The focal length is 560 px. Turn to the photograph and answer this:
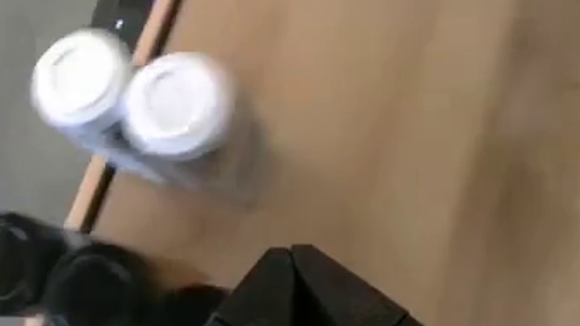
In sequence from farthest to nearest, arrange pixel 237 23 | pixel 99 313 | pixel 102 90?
1. pixel 237 23
2. pixel 102 90
3. pixel 99 313

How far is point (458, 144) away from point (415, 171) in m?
0.03

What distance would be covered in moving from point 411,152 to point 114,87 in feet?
0.55

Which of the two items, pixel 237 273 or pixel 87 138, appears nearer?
pixel 87 138

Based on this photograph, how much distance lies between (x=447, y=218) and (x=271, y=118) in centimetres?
11.2

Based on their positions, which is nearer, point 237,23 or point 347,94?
point 347,94

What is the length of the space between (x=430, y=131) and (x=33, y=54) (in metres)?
1.30

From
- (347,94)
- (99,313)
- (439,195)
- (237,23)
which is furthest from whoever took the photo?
(237,23)

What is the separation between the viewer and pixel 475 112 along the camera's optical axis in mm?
317

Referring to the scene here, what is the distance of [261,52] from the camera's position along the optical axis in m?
0.34

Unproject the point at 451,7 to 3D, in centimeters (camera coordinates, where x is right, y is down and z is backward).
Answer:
(9.2, -9.0, -33.5)

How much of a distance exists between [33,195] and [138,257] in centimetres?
116.7

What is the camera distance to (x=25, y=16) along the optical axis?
140.1cm

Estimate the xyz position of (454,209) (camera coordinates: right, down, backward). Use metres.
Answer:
(0.086, 0.025, -0.305)

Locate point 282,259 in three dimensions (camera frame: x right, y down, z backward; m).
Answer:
(-0.002, 0.017, -0.097)

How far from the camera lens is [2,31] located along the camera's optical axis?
4.589 ft

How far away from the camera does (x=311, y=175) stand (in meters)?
0.32

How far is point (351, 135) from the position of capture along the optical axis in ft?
1.06

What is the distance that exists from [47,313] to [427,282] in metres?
0.19

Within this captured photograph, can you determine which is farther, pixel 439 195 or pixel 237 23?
pixel 237 23

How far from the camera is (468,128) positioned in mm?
315

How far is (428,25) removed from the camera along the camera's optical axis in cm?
33.4

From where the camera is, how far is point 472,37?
0.33 metres
